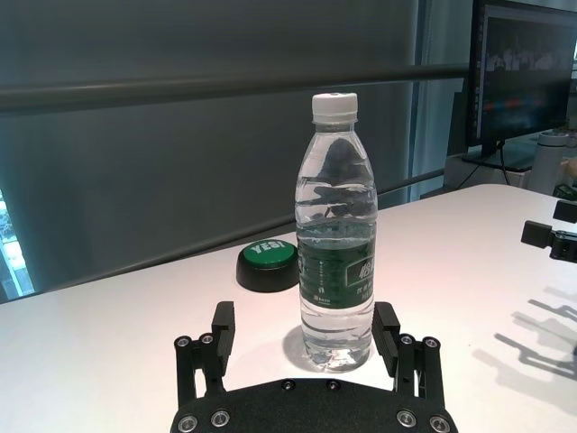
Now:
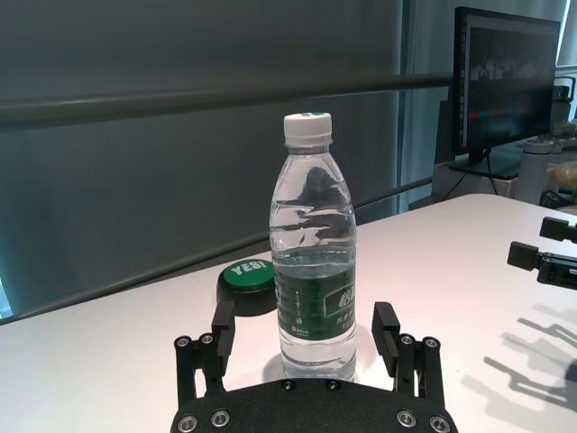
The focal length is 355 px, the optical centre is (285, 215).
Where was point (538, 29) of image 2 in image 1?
[557, 20]
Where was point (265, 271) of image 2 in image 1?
[284, 249]
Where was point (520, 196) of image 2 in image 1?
[533, 188]
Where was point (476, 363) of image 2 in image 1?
[487, 338]
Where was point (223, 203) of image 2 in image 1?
[236, 190]
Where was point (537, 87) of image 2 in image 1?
[554, 79]
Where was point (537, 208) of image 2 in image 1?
[551, 198]
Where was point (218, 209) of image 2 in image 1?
[232, 196]
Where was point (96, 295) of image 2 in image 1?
[116, 275]
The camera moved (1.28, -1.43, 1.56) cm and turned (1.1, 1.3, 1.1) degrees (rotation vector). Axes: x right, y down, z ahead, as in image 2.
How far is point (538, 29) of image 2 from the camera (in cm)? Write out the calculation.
Same point in image 1: (557, 20)
Lens distortion: small
With the camera's turn undone = (557, 20) rotated by (-1.1, -1.3, -1.1) degrees = (538, 27)
Shift in y = 27 - 29 = -2 px, too small to triangulate
Depth ~ 105.9 cm
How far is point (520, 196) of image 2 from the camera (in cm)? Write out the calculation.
Same point in image 1: (533, 188)
Lens distortion: small
With the camera's turn undone = (533, 188) rotated by (-1.1, -1.3, -1.1) degrees = (520, 191)
Shift in y = 191 - 196 = -5 px, too small to triangulate
Depth ~ 102.5 cm
